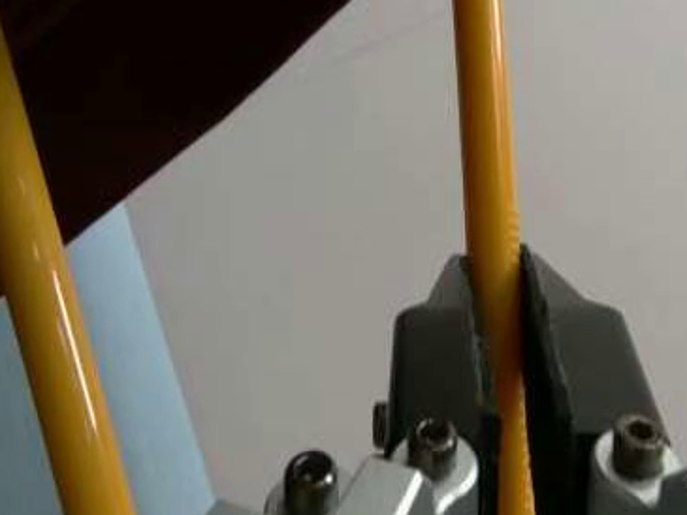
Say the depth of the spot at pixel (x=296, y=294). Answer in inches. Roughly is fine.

Looks like 24 in.

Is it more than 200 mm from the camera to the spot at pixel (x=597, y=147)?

yes

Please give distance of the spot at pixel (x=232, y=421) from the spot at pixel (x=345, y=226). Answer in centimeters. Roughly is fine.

They're about 18 cm apart.

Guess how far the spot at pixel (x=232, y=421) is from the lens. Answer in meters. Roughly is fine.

About 0.58 m from the camera.

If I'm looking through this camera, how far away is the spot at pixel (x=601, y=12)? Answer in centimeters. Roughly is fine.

The spot at pixel (x=601, y=12) sits about 58 cm away.

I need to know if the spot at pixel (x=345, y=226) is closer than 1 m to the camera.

yes

